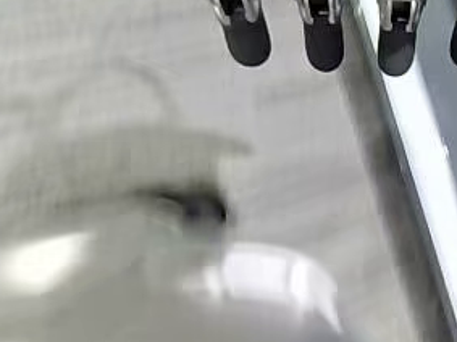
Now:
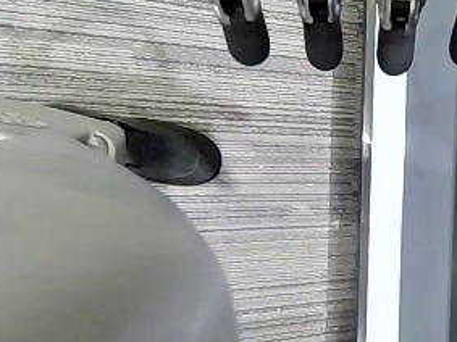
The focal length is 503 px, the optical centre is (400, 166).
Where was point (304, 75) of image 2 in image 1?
[375, 229]
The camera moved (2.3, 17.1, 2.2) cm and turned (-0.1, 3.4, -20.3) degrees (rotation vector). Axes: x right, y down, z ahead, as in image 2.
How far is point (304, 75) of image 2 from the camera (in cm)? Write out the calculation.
Same point in image 1: (375, 229)
Lens distortion: small
Corrected for the turn = (375, 229) rotated by (0.1, -3.4, 20.3) degrees = (325, 211)
Disparity in y = 211 - 75 = 136 px
Pixels from centre = 211 - 166 = 45 px
Depth = (focal length × move down - pixels from centre × move ahead) / disparity = (503 × 17.1 - 45 × 2.2) / 136 = (8601.3 - 99) / 136 = 8502.3 / 136 = 62.5 cm
